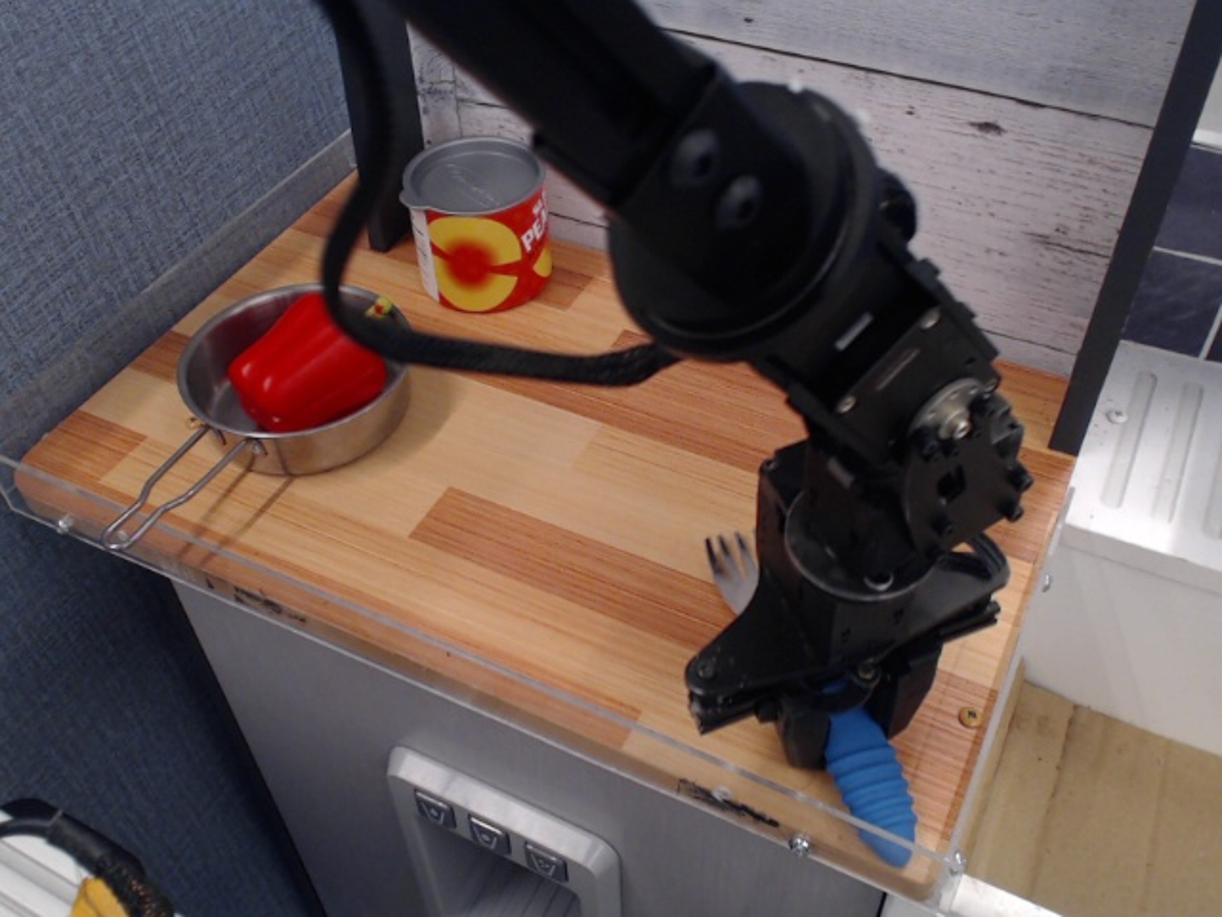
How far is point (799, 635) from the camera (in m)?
0.339
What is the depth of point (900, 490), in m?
0.271
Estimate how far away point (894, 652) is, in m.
0.353
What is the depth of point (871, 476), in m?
0.274
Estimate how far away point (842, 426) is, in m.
0.226
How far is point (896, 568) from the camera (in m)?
0.297
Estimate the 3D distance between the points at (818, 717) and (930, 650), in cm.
4.0
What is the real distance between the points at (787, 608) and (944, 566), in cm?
5.0
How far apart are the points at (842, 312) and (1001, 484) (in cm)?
9.1
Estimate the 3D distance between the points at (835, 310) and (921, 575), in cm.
13.0
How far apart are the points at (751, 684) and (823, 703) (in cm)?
2.8
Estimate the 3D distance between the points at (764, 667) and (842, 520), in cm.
6.3
